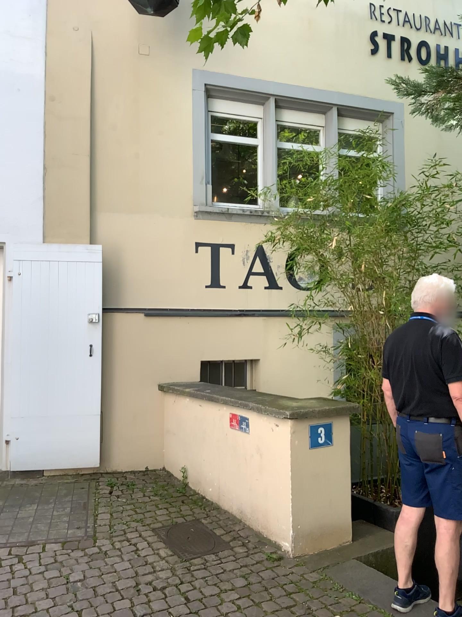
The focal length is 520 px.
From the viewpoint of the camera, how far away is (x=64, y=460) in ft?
15.4

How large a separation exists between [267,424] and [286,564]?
2.84 feet

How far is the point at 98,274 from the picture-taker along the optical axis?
190 inches

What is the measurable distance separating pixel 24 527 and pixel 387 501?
278 cm

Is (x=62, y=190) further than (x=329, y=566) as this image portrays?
Yes

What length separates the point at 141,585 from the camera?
294cm

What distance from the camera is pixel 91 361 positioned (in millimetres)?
4762

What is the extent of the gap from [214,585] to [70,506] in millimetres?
1633

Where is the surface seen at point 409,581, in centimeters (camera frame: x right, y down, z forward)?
(93, 143, 270)

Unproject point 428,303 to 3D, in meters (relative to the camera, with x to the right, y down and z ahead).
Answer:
(1.00, -0.02, 2.62)

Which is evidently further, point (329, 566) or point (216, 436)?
point (216, 436)

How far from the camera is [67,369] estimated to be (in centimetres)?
472

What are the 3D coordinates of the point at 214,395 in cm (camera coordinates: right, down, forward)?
(-15, 75, 435)

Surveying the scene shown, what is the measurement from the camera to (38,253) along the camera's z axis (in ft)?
15.5

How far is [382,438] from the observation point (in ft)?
14.0

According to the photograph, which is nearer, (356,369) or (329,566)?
(329,566)

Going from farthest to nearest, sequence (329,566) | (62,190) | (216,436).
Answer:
(62,190), (216,436), (329,566)

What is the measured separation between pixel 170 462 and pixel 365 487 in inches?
72.0

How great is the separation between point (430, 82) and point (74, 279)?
3441 mm

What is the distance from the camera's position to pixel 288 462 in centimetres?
336

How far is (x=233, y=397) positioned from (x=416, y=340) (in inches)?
73.5

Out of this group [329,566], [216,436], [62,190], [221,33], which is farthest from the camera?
[62,190]

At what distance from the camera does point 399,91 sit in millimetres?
2541
